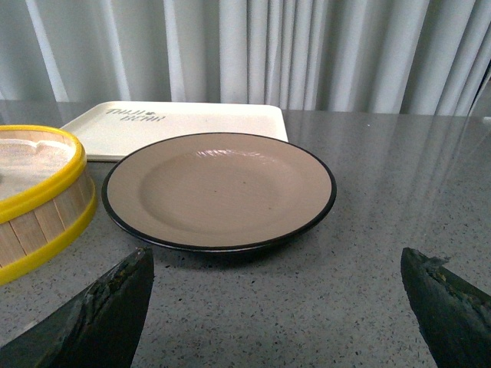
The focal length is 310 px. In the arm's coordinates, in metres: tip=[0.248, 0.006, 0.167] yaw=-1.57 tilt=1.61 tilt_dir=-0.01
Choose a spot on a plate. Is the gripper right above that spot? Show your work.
Plate: at (219, 188)
Spot straight below the gripper: below the picture
Gap right in the picture ≈ -0.039 m
Gap up in the picture ≈ 0.222 m
Picture right, in the arm's axes = (cos(yaw), sin(yaw)) = (cos(-1.57), sin(-1.57)) = (0.001, -1.000)
Picture up, in the arm's axes = (-sin(yaw), cos(yaw)) = (1.000, 0.001)
Move = gap right × picture right + gap up × picture up = -0.039 × (0.001, -1.000) + 0.222 × (1.000, 0.001) = (0.222, 0.039) m
Goal = tip + move = (0.248, 0.006) + (0.222, 0.039) = (0.470, 0.045) m
Distance to move = √(0.222² + 0.039²) = 0.225 m
Lined up (within 0.02 m)? 0.225 ≥ 0.02, so no
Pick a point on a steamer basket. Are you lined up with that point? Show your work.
Steamer basket: at (34, 192)
Spot straight below the gripper: below the picture
Gap right in the picture ≈ -0.175 m
Gap up in the picture ≈ 0.132 m
Picture right, in the arm's axes = (cos(yaw), sin(yaw)) = (cos(-1.57), sin(-1.57)) = (0.001, -1.000)
Picture up, in the arm's axes = (-sin(yaw), cos(yaw)) = (1.000, 0.001)
Move = gap right × picture right + gap up × picture up = -0.175 × (0.001, -1.000) + 0.132 × (1.000, 0.001) = (0.132, 0.175) m
Goal = tip + move = (0.248, 0.006) + (0.132, 0.175) = (0.380, 0.181) m
Distance to move = √(0.132² + 0.175²) = 0.219 m
Lined up (within 0.02 m)? 0.219 ≥ 0.02, so no
